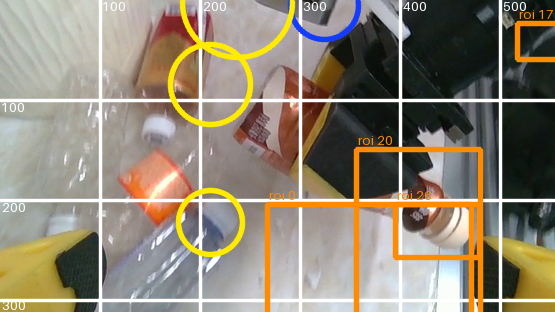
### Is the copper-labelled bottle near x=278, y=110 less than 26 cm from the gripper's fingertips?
yes

